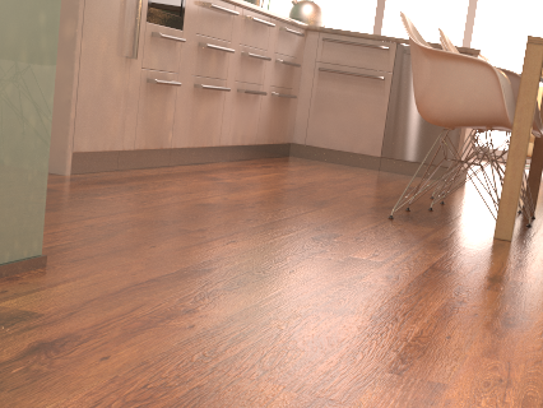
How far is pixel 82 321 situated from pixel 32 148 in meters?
0.55

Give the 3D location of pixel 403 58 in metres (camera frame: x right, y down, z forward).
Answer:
(0.90, -0.98, 7.80)

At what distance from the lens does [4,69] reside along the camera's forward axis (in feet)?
7.90

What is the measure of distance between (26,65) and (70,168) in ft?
7.48

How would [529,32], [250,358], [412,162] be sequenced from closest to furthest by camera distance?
[250,358] < [412,162] < [529,32]

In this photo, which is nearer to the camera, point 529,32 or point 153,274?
point 153,274

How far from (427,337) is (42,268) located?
90 centimetres

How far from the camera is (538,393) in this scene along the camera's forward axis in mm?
2039

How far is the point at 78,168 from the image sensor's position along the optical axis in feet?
15.9

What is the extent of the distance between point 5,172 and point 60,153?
7.45ft

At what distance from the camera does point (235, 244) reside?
3.44 metres

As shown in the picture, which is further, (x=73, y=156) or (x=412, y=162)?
(x=412, y=162)

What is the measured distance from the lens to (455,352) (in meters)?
2.30

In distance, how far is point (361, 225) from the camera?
4.42 meters

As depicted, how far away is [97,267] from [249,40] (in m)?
4.17

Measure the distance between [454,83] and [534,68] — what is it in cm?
35

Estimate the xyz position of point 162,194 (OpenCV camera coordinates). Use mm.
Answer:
(-423, -32, 4523)

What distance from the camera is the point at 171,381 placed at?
1.81m

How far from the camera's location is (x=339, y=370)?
6.66 feet

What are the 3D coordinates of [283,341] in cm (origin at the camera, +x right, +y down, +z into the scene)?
(2, 27, 221)

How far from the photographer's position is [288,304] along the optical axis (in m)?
2.60

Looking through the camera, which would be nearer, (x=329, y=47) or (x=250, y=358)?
(x=250, y=358)

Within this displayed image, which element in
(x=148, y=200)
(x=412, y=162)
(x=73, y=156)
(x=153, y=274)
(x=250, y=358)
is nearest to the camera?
(x=250, y=358)
